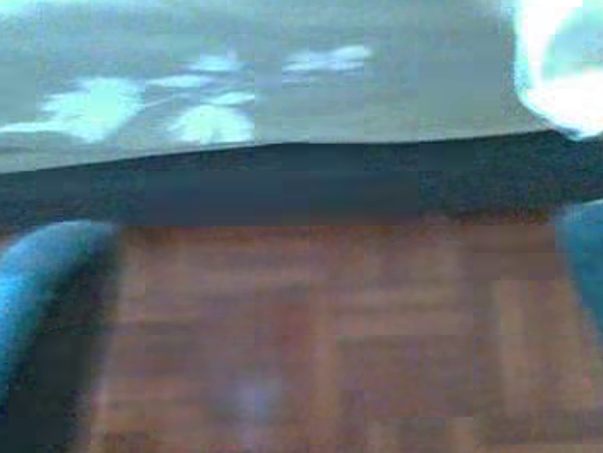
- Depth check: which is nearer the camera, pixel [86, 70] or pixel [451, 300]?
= pixel [86, 70]
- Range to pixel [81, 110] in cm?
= 36.1
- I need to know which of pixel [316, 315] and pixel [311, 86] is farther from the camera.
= pixel [316, 315]
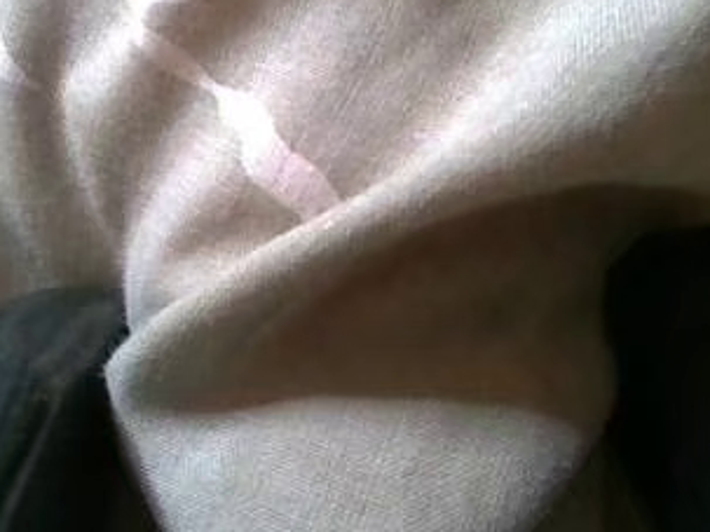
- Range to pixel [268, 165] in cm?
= 7.4
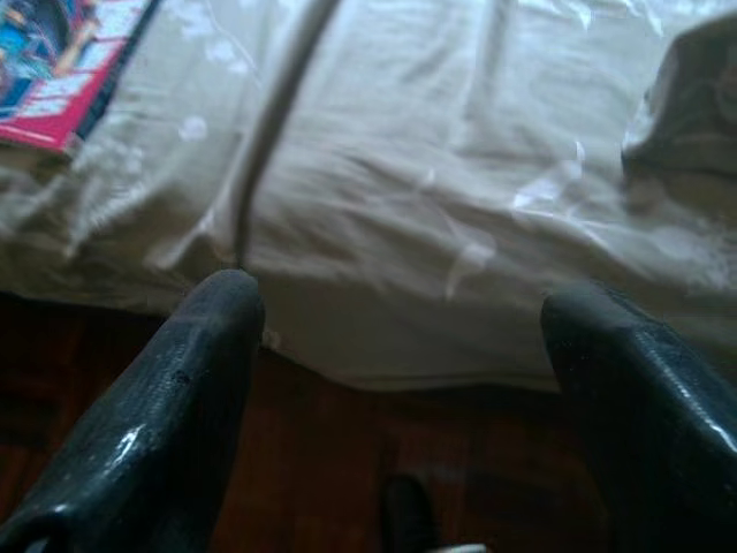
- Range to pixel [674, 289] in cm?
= 28.1
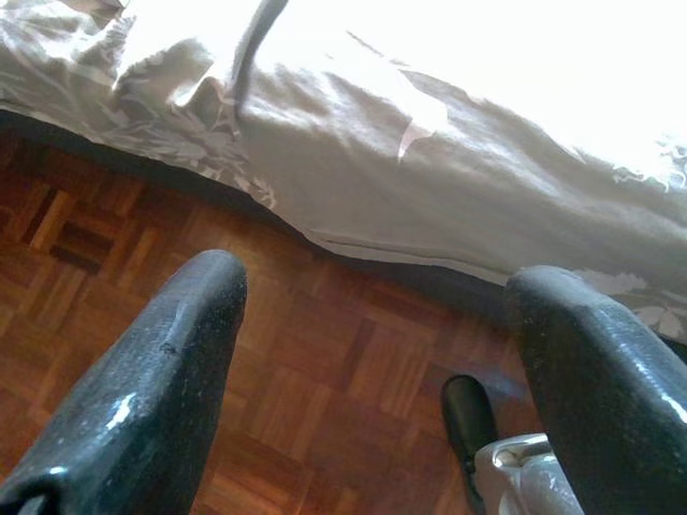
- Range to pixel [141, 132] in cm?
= 42.8
